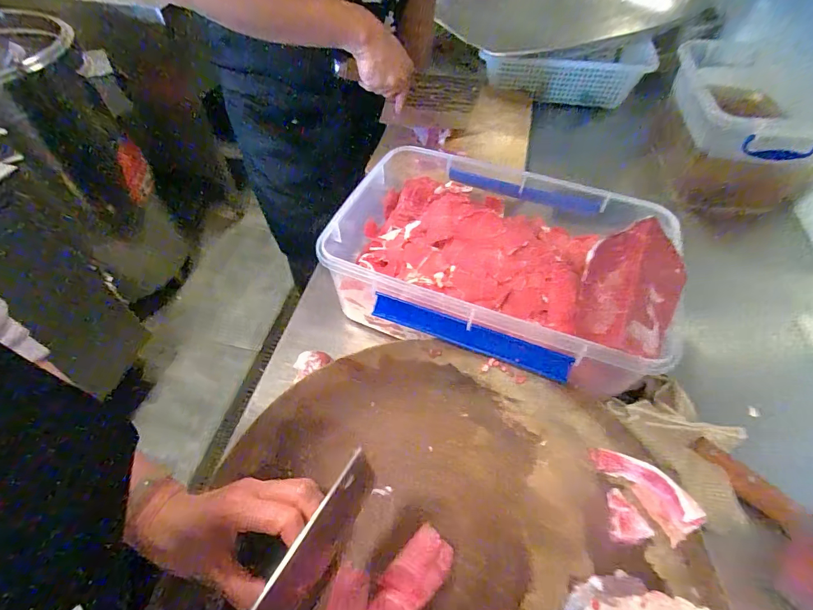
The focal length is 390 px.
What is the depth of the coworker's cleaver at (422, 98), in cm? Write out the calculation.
Opposite edges: (333, 69), (482, 89)
Real size ≈ 27.4 cm
Size in pixels = √((482 - 333)² + (89 - 69)²) = 150 px
Distance from the camera = focal length × real size / size in pixels = 390 × 27.4 / 150 = 71.2 cm
